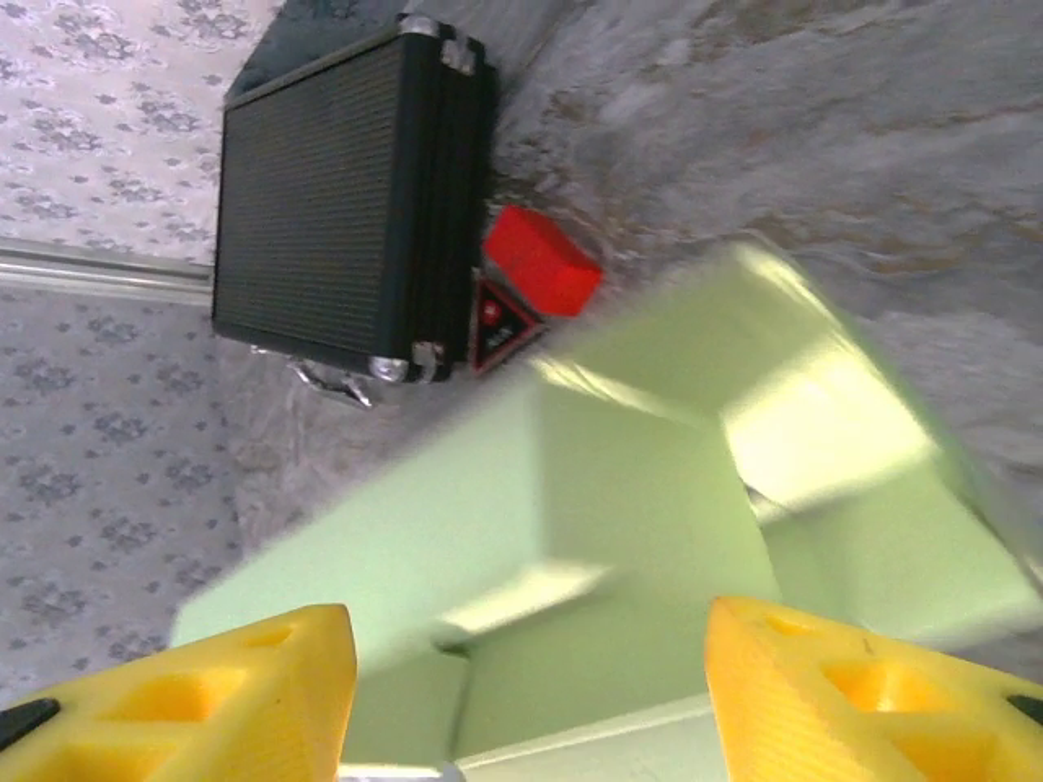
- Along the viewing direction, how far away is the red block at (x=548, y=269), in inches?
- about 12.5 inches
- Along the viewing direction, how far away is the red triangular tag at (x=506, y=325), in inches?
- about 14.7 inches
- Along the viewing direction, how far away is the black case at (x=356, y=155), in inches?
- about 15.1 inches
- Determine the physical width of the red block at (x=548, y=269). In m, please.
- about 0.038 meters
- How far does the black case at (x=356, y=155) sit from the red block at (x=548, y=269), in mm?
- about 155 millimeters
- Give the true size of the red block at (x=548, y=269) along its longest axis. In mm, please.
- about 68 millimeters
